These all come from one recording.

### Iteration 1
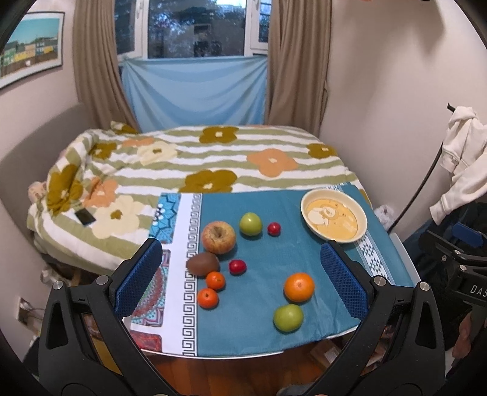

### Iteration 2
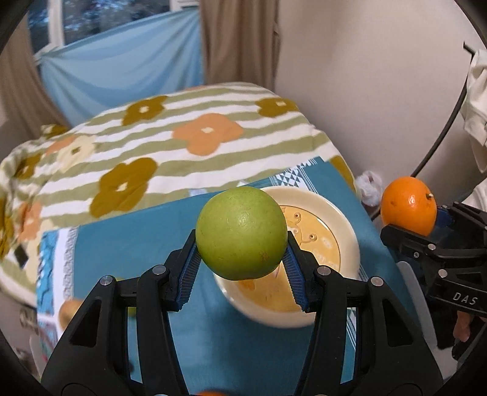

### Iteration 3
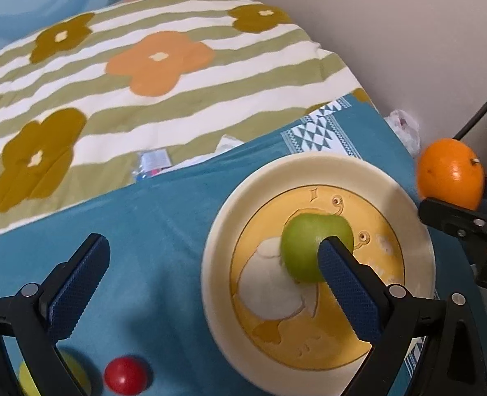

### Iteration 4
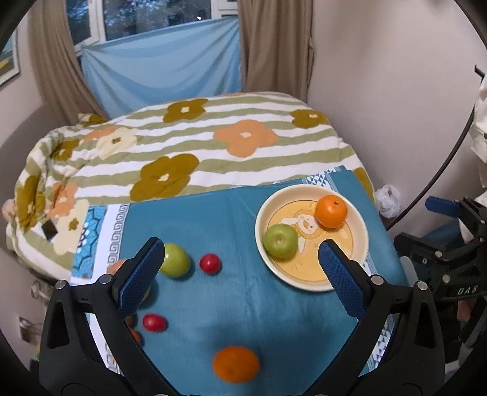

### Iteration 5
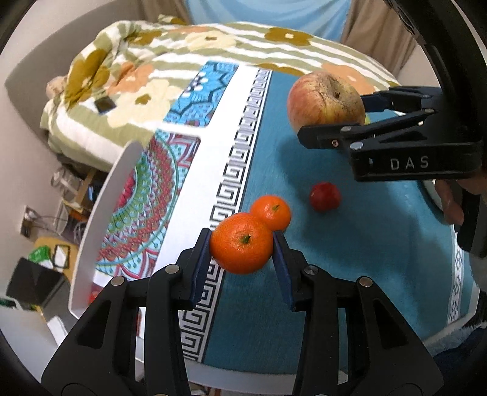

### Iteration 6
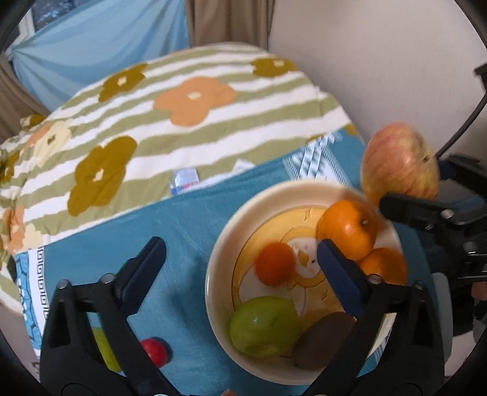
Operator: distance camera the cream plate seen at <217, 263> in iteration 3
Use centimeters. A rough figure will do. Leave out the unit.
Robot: 17
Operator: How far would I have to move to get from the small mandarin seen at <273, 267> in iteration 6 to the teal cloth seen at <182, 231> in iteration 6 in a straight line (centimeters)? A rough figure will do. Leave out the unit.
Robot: 10
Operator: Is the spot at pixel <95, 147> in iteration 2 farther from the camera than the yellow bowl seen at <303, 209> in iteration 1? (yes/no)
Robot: yes
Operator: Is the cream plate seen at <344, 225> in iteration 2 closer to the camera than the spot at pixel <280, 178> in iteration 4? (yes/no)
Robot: yes
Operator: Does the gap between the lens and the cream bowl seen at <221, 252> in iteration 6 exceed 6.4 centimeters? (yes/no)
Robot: yes
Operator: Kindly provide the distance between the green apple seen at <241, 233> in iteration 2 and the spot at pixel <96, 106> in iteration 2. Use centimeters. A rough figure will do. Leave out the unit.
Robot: 158
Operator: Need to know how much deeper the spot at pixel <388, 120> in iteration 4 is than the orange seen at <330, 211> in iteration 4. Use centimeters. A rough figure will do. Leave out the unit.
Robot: 35
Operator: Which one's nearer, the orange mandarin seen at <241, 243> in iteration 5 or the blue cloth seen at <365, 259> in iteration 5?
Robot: orange mandarin
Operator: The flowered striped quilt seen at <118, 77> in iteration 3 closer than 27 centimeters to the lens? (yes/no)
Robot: no
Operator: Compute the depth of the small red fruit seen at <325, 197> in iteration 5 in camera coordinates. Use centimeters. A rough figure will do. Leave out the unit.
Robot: 16
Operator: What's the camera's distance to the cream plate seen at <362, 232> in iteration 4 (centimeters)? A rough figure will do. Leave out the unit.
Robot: 27
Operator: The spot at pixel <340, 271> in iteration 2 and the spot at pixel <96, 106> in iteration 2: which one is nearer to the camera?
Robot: spot at pixel <340, 271> in iteration 2
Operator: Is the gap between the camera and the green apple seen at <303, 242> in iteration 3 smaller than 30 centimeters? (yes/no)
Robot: yes
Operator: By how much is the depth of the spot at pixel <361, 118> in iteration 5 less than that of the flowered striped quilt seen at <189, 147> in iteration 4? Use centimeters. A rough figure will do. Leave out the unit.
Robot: 66
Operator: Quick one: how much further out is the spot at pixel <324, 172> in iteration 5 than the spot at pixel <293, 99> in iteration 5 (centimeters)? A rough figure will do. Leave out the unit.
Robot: 7
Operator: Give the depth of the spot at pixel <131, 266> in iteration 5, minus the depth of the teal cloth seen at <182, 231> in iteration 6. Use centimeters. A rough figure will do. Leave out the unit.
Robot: -4
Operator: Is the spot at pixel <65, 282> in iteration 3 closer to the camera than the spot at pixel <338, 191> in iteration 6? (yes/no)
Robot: yes
